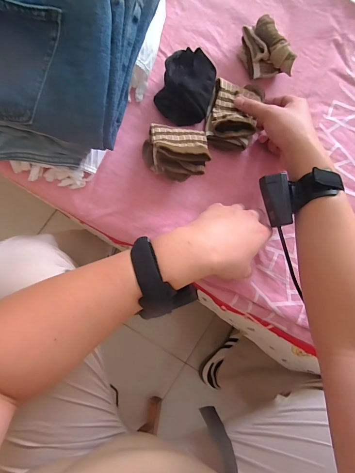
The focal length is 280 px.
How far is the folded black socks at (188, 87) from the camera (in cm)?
43.0
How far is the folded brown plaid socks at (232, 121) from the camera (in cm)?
43.6
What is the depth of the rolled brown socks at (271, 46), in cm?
44.8
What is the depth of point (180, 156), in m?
0.375
